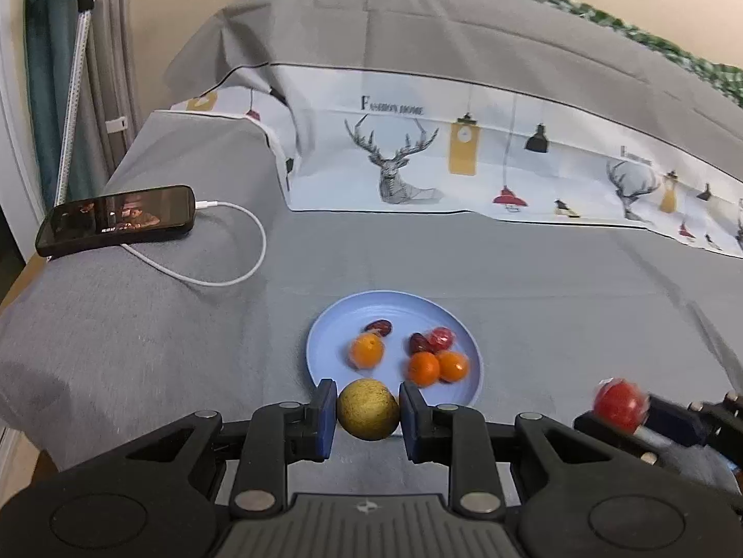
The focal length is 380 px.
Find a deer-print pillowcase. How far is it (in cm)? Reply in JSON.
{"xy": [433, 159], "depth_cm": 72.8}
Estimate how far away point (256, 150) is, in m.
0.49
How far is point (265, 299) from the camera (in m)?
0.45
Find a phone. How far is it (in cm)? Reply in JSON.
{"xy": [116, 220], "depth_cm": 28.6}
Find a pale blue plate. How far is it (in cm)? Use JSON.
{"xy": [330, 334], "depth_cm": 43.6}
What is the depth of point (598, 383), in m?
0.43
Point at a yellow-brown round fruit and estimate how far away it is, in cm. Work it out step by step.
Position in the image: (369, 410)
Opposite edges: (368, 378), (368, 441)
Apparent span = 441 − 378 = 63 px
True span ≈ 2.2 cm
Distance = focal length × true span / apparent span = 380 × 2.2 / 63 = 13.3 cm
